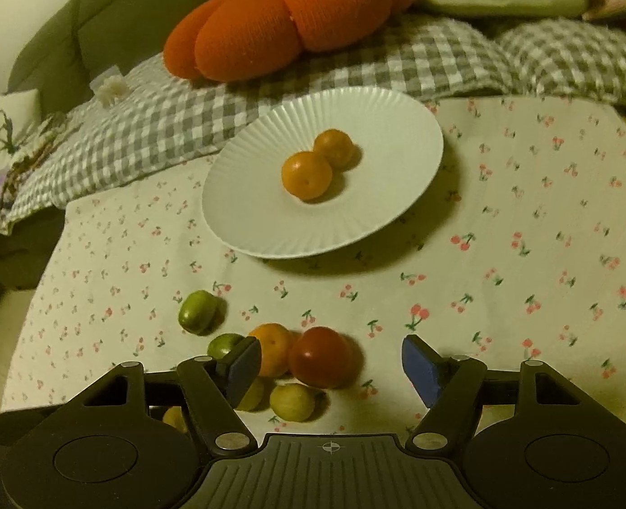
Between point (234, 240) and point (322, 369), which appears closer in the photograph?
point (322, 369)

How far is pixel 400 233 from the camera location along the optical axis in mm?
247

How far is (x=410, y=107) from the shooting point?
274 millimetres

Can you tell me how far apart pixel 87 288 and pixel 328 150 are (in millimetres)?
325

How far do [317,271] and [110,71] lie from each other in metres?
0.637

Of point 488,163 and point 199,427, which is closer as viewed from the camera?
point 199,427

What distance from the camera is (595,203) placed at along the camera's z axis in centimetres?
19.6

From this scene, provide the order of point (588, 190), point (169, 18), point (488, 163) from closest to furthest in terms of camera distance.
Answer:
point (588, 190) → point (488, 163) → point (169, 18)

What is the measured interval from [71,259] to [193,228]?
243mm

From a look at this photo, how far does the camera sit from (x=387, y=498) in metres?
0.042

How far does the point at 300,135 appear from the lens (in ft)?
1.087

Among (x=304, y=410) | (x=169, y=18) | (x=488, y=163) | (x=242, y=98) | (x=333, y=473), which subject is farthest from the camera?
(x=169, y=18)

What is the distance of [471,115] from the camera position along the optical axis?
0.920 ft

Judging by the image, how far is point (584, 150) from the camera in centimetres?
22.2

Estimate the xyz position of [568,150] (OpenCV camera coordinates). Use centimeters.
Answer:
(22.9, -9.7, 23.0)

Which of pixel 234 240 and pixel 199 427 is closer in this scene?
pixel 199 427

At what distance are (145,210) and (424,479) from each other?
426 mm

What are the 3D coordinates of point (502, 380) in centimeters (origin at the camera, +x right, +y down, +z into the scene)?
(5.1, 3.4, 7.6)

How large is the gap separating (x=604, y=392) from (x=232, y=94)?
0.464 m

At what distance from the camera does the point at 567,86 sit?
0.249 m

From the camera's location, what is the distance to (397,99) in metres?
0.286

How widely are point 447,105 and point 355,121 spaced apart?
0.093 metres

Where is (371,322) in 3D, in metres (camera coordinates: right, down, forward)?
(0.038, 0.044, 0.214)
